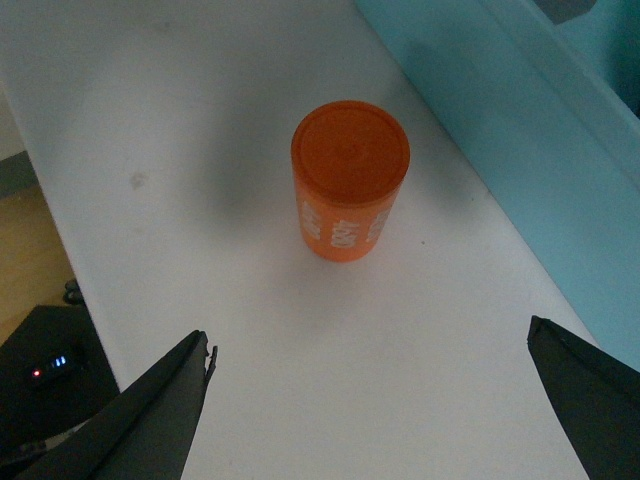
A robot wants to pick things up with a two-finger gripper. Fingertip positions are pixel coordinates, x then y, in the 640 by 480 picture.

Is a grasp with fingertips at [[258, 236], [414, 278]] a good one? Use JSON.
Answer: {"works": false, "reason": "slips"}

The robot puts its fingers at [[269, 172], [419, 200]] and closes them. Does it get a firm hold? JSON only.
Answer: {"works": true}

